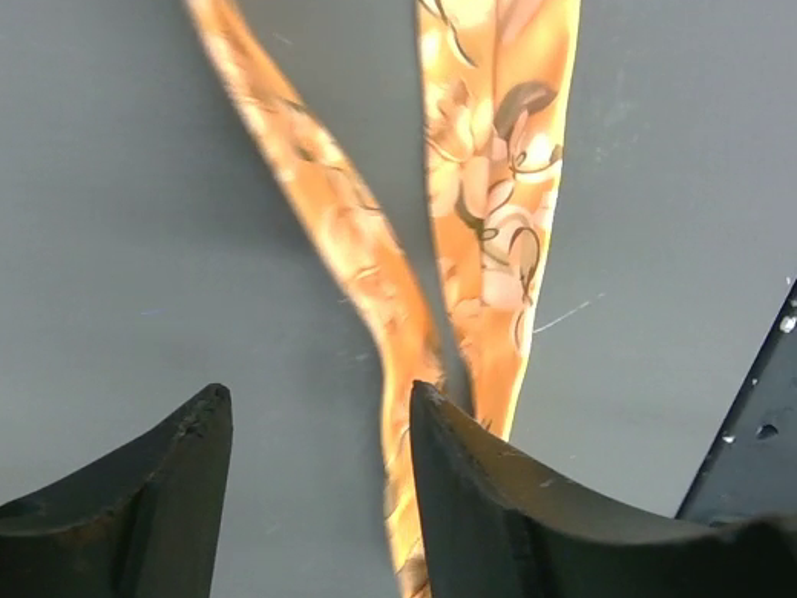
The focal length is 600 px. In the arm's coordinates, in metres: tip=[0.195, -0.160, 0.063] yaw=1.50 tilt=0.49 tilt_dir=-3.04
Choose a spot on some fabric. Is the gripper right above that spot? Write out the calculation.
Fabric: pixel (498, 13)
Spot straight below the gripper: (334, 317)
Error right in the picture ≈ 0.043 m
Error up in the picture ≈ 0.089 m
Picture right, in the arm's axes = (cos(yaw), sin(yaw)) = (cos(1.50), sin(1.50)) = (0.071, 0.997)
Picture up, in the arm's axes = (-sin(yaw), cos(yaw)) = (-0.997, 0.071)
Move = error right · picture right + error up · picture up = 0.043 · (0.071, 0.997) + 0.089 · (-0.997, 0.071) = (-0.086, 0.049) m
Goal = tip + move = (0.195, -0.160) + (-0.086, 0.049) = (0.109, -0.111) m
Length of the move = √((-0.086)² + 0.049²) = 0.099 m
Lined up (within 0.02 m)? 0.099 ≥ 0.02, so no
